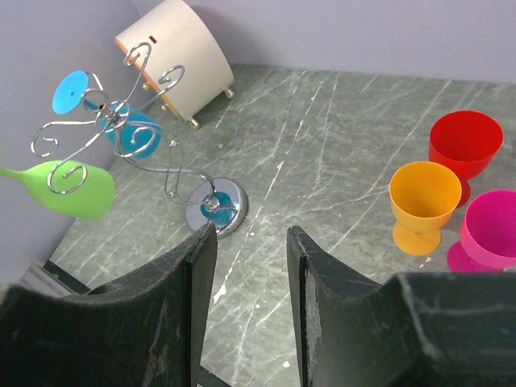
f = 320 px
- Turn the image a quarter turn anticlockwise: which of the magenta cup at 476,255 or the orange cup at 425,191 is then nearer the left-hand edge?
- The orange cup.
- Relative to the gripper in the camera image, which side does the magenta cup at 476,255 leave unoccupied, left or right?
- Left.
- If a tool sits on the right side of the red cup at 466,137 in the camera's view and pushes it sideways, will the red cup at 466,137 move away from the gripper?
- No.
